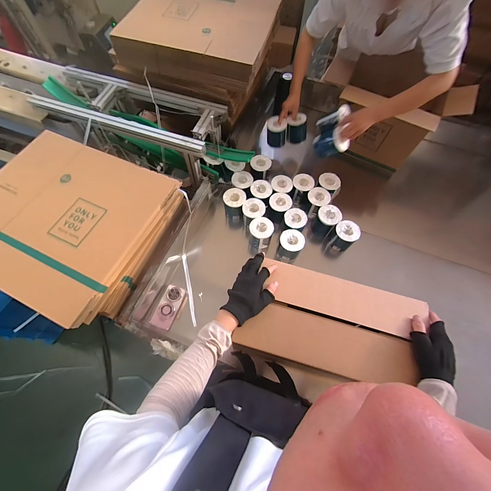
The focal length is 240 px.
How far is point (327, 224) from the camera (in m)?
1.014
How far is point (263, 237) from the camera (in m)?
0.995
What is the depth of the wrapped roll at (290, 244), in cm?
99.7
